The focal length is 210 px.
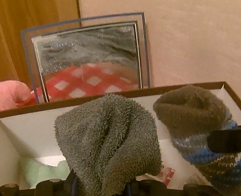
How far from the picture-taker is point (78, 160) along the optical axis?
4.63 inches

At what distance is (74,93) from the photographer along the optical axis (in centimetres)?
43.9

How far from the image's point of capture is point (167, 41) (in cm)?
37.9

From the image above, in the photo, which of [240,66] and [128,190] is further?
[240,66]

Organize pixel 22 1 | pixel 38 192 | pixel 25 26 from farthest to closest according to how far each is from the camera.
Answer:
pixel 25 26 → pixel 22 1 → pixel 38 192

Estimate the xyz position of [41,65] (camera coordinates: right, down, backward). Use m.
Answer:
(-0.137, -0.059, -0.338)

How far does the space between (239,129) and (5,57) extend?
0.42m

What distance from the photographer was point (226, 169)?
145mm

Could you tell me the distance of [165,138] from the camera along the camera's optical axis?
0.34 metres

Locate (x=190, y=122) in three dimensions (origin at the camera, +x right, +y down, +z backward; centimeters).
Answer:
(5.7, 1.9, -16.0)

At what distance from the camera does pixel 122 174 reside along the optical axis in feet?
0.36

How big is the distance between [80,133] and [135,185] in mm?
48

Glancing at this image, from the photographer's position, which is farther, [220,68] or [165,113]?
[220,68]

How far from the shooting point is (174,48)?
1.231ft

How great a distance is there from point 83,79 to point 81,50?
0.13 metres

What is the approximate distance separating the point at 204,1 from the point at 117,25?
6.15 inches

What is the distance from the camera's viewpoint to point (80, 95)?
43.5 cm
